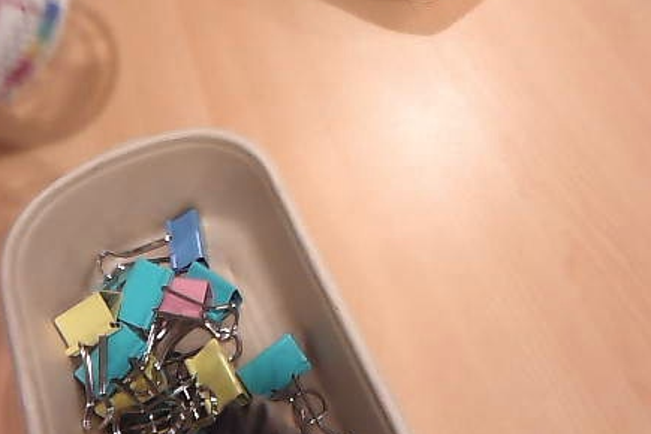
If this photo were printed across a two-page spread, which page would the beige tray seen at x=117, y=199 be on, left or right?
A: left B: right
A
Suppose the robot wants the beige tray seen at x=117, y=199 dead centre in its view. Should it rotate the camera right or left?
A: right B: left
B
